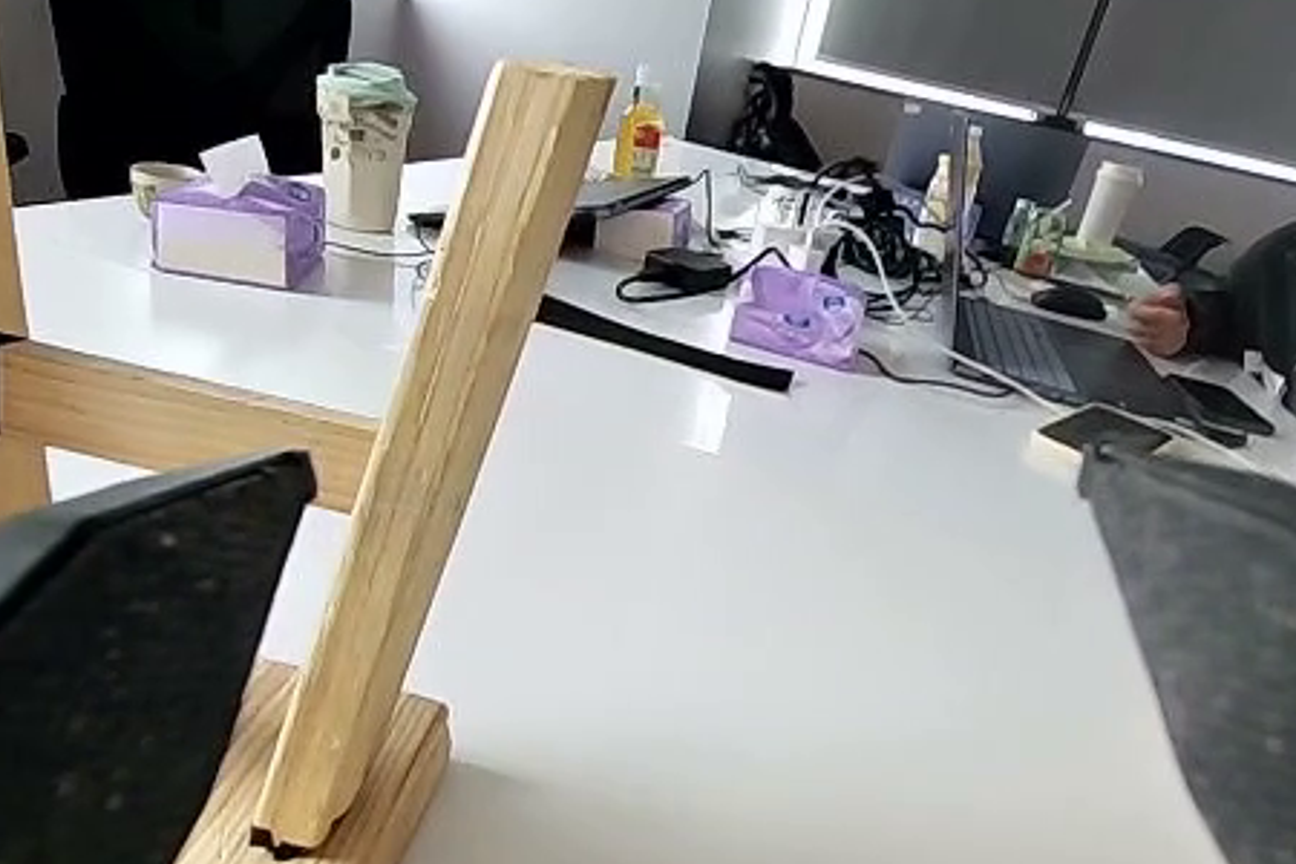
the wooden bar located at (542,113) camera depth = 6.6 inches.
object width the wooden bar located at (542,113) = 0.9 inches.
